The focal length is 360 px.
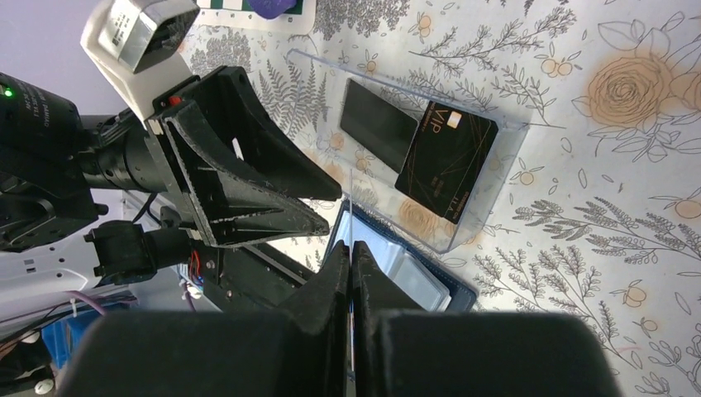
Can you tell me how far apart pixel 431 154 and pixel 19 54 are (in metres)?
0.71

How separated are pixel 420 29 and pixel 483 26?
53 millimetres

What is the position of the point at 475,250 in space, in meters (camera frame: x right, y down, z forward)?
(0.099, 0.039, 0.290)

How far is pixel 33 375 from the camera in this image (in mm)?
1144

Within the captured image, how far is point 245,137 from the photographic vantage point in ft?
0.86

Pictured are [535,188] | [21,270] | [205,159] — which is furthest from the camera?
[21,270]

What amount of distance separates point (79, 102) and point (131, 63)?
628mm

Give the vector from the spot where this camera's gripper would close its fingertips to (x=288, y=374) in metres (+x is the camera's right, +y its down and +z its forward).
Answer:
(-0.006, -0.002, -0.115)

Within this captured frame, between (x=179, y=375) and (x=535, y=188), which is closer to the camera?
(x=179, y=375)

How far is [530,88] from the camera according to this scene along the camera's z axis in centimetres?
24.9

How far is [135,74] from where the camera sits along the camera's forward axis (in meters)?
0.20

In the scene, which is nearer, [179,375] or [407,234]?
[179,375]

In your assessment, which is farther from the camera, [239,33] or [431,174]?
[239,33]

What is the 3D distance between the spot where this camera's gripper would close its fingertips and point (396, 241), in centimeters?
18.9

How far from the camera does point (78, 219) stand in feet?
0.89

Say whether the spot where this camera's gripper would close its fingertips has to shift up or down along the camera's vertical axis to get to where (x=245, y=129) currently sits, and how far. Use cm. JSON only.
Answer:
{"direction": "up", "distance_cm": 7.1}

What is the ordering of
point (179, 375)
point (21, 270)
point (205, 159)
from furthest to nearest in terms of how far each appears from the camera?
point (21, 270) → point (205, 159) → point (179, 375)

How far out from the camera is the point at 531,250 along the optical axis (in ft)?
0.86

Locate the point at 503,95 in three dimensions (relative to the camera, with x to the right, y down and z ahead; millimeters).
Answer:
(109, -78, 261)

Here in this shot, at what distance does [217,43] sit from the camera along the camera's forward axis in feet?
1.57

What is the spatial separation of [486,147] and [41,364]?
1.53 metres

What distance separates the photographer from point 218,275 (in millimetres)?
549

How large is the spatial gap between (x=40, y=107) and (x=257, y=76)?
0.852 feet

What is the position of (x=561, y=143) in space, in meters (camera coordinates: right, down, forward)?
(0.141, -0.040, 0.241)

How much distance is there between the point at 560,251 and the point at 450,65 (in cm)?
16.2

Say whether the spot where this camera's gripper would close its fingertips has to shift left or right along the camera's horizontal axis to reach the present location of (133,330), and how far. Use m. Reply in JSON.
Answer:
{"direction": "left", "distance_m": 0.020}

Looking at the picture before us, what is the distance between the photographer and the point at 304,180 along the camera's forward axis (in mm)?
275
